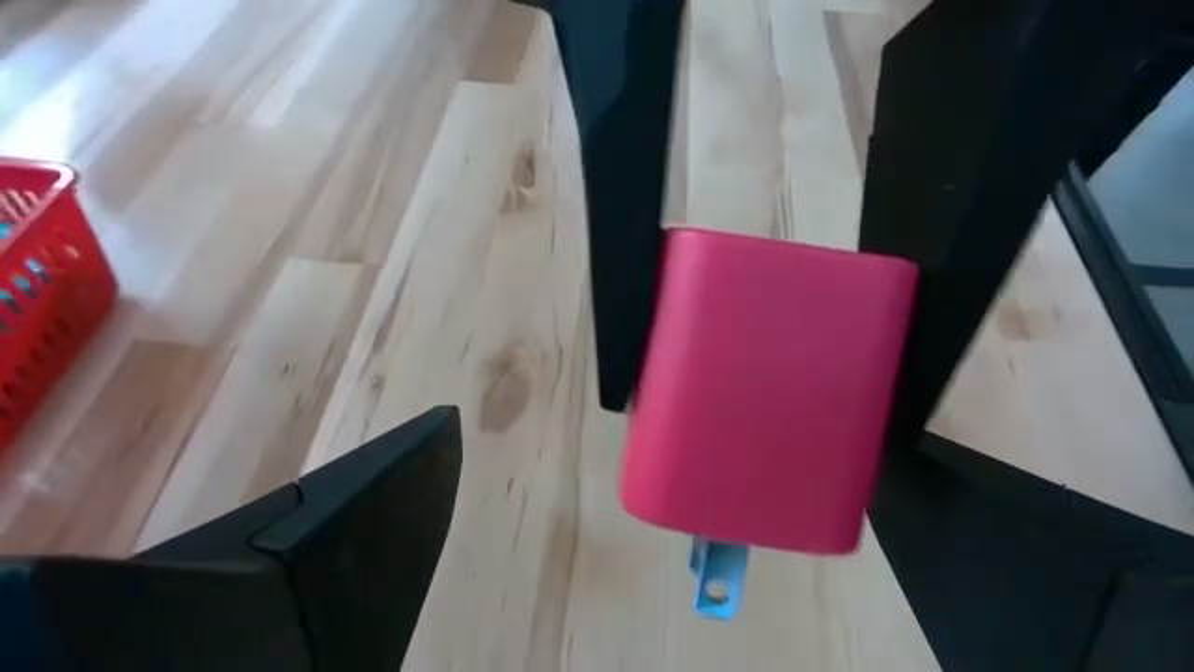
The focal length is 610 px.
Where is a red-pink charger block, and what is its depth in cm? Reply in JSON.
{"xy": [780, 314], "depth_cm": 7.1}
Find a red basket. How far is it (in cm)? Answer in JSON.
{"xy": [56, 271], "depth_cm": 21.6}
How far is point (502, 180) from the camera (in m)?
0.30
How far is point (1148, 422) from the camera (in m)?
0.23
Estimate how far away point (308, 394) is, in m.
0.23
